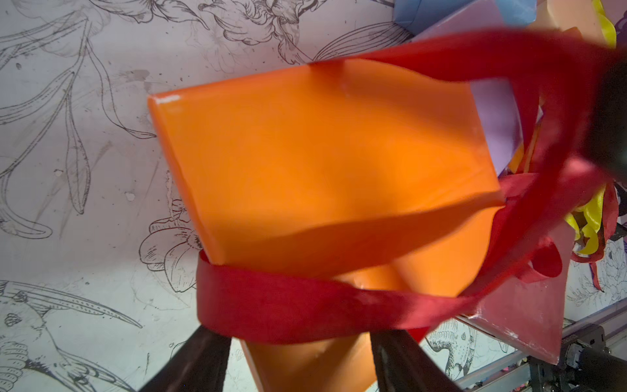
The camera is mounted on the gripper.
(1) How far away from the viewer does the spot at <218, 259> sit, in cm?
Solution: About 7.6 cm
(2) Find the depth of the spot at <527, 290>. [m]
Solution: About 0.199 m
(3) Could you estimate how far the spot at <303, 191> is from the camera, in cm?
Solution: About 8.3 cm
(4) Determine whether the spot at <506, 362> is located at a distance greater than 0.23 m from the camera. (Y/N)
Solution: Y
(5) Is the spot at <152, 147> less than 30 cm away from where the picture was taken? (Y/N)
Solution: Y
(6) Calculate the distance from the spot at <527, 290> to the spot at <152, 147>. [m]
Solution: About 0.343 m
